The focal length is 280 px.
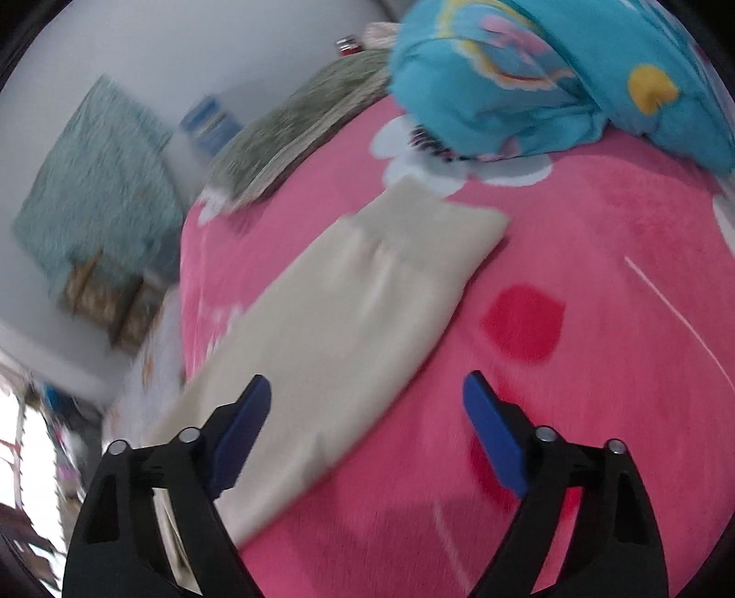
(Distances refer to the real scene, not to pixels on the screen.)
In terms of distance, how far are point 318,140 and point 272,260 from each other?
0.23m

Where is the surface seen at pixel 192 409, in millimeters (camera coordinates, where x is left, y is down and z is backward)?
(160, 98, -217)

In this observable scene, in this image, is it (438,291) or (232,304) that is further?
(232,304)

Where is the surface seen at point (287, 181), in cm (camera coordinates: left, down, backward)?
(10.7, -17.2, -35.9)

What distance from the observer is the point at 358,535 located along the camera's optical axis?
0.12m

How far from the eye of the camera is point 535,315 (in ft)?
0.44

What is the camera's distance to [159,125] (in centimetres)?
106.0

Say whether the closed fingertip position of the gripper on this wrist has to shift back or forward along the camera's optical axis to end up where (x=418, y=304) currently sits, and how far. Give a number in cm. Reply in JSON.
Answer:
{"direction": "forward", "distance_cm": 3.1}

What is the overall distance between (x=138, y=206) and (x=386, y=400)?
6.267ft

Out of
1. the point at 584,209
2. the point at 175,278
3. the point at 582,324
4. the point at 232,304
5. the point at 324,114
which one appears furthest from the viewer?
the point at 175,278

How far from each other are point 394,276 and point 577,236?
129 millimetres

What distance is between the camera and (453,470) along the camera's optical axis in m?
0.12

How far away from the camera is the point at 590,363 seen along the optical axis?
10.8 centimetres

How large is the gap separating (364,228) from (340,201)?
0.09 m

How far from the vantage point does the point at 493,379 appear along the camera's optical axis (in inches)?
5.16

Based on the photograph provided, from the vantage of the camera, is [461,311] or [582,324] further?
[461,311]

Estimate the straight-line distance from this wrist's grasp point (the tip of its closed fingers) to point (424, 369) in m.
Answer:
0.04

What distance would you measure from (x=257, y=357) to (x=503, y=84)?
0.29 m

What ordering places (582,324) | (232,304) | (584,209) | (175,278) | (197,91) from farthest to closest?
1. (175,278)
2. (197,91)
3. (232,304)
4. (584,209)
5. (582,324)

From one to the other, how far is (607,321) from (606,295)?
18mm

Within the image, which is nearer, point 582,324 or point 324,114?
point 582,324

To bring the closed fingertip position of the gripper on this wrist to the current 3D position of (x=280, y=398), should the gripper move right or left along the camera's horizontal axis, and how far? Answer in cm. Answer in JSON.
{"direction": "left", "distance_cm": 5.7}

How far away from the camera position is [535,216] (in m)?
0.17

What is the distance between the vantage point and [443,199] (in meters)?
0.20

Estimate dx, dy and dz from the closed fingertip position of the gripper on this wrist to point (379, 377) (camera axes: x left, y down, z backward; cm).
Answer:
(-0.7, 0.3, -2.2)

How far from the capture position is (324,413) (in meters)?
0.16

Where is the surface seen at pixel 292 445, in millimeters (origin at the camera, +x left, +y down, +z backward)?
(44, 87, -157)
